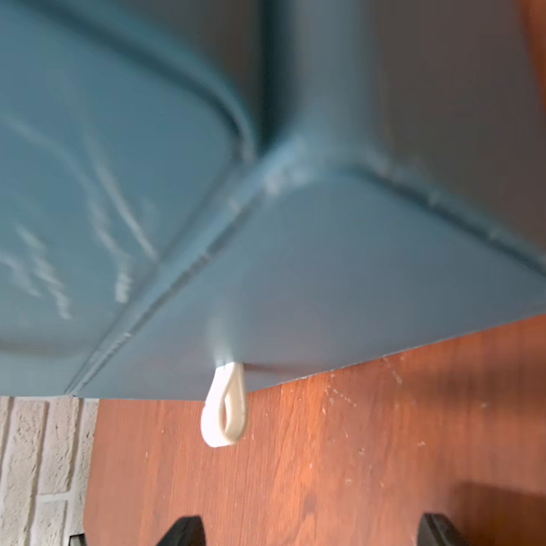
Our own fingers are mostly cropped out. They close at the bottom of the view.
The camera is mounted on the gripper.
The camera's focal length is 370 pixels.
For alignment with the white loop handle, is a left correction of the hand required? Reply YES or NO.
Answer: YES
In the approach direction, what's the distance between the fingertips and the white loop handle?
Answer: 2.7cm
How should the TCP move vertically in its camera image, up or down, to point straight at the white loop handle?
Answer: up
